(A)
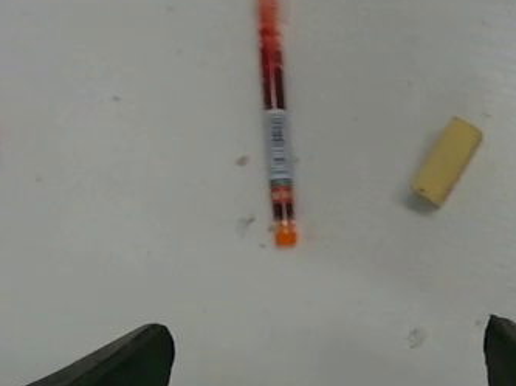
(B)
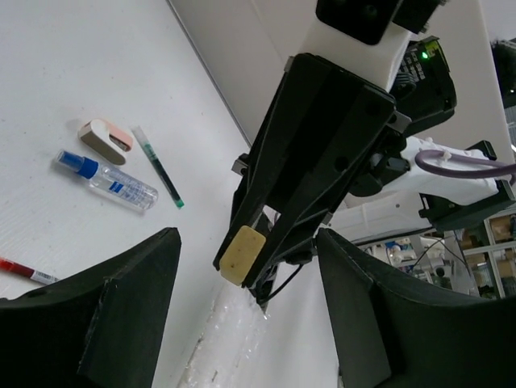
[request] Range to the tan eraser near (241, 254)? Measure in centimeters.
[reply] 15
